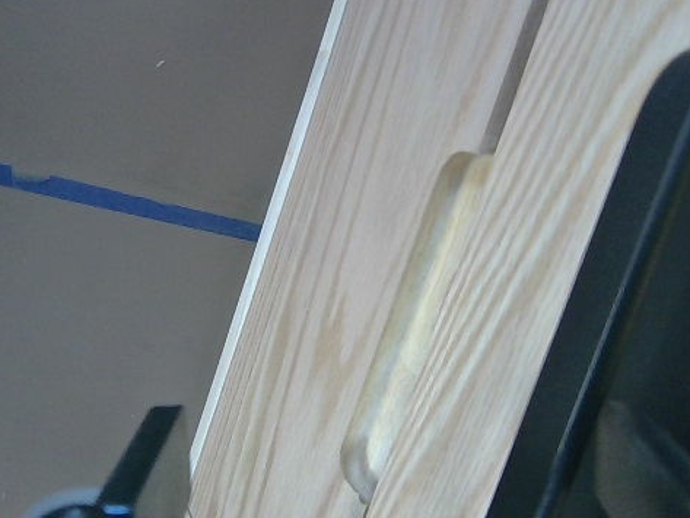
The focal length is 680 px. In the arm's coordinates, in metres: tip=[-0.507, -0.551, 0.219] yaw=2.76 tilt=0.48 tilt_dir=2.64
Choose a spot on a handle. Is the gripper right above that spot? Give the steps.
Handle: at (651, 321)
Where the gripper would land: (177, 239)
Offset right in the image ≈ 0.036 m
Offset up in the image ≈ 0.031 m (measured in the arm's xy plane; from this camera angle, the point appears below the landing spot)
Image right, in the arm's axes = (cos(yaw), sin(yaw)) = (cos(2.76), sin(2.76)) = (-0.928, 0.372)
Image up, in the arm's axes = (-sin(yaw), cos(yaw)) = (-0.372, -0.928)
Move = offset right * image right + offset up * image up = 0.036 * (-0.928, 0.372) + 0.031 * (-0.372, -0.928) = (-0.045, -0.015) m
Target = tip + move = (-0.507, -0.551) + (-0.045, -0.015) = (-0.552, -0.566) m
Length of the move = sqrt((-0.045)^2 + (-0.015)^2) = 0.047 m
Lined up (within 0.02 m)? 0.047 >= 0.02, so no
